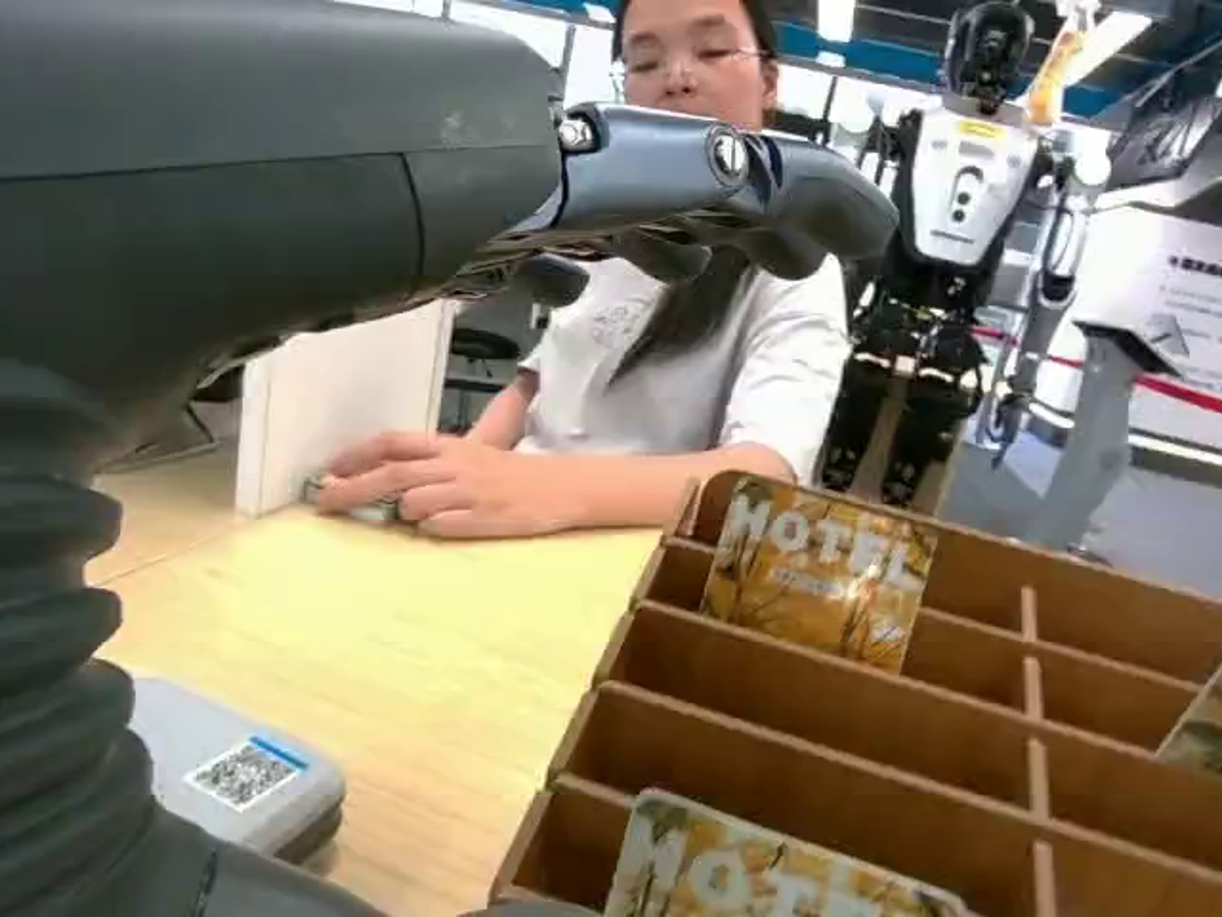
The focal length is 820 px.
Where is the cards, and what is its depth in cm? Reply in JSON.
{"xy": [818, 568], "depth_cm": 21.3}
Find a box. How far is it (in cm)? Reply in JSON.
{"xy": [1047, 763], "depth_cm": 18.9}
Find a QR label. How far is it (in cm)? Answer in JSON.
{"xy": [237, 780], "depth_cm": 23.0}
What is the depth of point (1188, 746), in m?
0.186
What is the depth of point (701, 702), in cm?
20.4
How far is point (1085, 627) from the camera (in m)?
0.229
